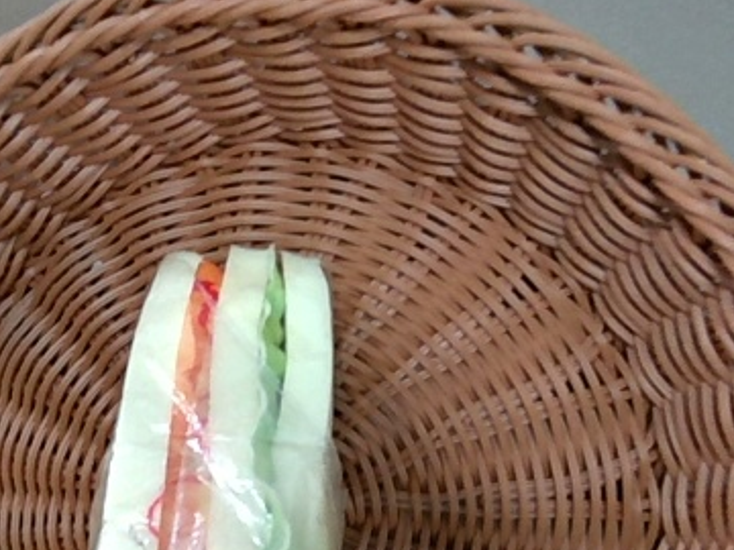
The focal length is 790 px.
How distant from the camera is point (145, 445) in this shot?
0.17m

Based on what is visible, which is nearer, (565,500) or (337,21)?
(337,21)

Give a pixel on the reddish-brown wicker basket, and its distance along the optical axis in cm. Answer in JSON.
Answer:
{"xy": [588, 341], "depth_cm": 23.0}

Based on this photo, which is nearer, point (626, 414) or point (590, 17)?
point (626, 414)

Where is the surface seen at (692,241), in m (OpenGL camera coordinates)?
(0.074, 0.007, -0.191)

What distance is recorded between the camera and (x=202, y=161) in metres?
0.24

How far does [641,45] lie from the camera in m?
0.25

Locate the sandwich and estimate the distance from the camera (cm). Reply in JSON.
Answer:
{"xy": [217, 504], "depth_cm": 16.5}

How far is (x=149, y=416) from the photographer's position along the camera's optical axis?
0.18 m

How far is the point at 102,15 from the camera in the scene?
0.21 metres

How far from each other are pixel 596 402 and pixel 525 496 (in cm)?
3.3

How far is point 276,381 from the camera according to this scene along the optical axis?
0.19m

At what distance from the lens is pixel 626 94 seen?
0.19 metres

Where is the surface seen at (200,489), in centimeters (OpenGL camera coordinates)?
(-3.6, -4.7, -16.7)

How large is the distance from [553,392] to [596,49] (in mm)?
94

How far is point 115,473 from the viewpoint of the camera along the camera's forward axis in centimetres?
17.0

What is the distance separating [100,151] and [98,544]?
0.12 meters

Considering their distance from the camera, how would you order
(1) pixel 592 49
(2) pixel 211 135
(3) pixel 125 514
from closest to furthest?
1. (3) pixel 125 514
2. (1) pixel 592 49
3. (2) pixel 211 135

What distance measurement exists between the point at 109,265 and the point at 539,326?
0.432 ft
